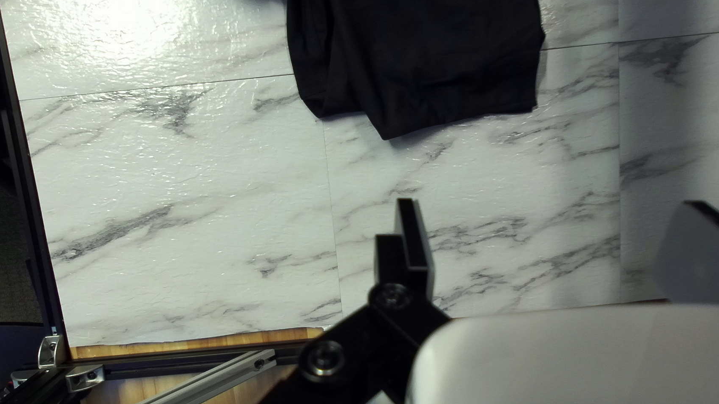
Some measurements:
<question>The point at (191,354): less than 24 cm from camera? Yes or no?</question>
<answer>no</answer>
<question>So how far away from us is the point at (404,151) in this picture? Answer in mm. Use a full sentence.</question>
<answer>The distance from the camera to the point at (404,151) is 469 mm.</answer>
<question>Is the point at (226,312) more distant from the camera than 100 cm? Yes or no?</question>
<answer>no</answer>
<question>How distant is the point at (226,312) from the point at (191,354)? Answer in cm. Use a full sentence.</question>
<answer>The point at (191,354) and the point at (226,312) are 6.4 cm apart.</answer>
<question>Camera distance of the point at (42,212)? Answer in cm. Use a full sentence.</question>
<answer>From the lens, the point at (42,212) is about 46.9 cm away.</answer>
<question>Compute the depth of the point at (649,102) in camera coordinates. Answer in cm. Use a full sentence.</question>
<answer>From the lens, the point at (649,102) is about 46.7 cm away.</answer>
